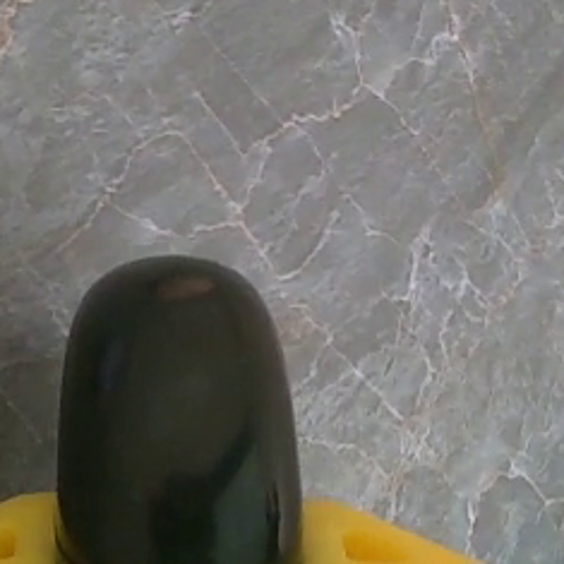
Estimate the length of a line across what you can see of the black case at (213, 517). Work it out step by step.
Physical size ~ 1.9 cm
Edge pixels: (56, 517), (301, 517)
Size in the image = 301 - 56 = 245 px
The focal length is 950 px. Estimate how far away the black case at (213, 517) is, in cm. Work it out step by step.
Depth = focal length * physical size / size in the image = 950 * 1.9 / 245 = 7.4 cm
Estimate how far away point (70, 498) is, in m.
0.072
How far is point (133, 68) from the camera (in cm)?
13.8
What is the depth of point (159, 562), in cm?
6.8
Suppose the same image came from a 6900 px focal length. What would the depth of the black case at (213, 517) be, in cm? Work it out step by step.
Depth = focal length * physical size / size in the image = 6900 * 1.9 / 245 = 53.5 cm
